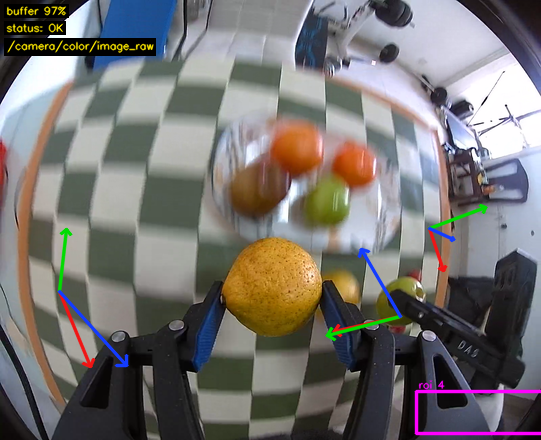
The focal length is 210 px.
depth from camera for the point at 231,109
25.4 cm

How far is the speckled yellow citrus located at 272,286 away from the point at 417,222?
37.3 cm

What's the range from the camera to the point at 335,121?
29.4 cm

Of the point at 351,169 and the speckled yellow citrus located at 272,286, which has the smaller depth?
the speckled yellow citrus located at 272,286

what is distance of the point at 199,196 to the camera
24.0 cm

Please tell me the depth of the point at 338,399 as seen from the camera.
27.4 cm

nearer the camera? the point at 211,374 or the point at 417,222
the point at 211,374

